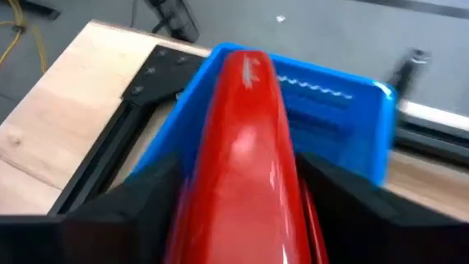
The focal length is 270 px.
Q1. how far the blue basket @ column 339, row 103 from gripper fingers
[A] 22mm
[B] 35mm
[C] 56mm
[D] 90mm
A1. D

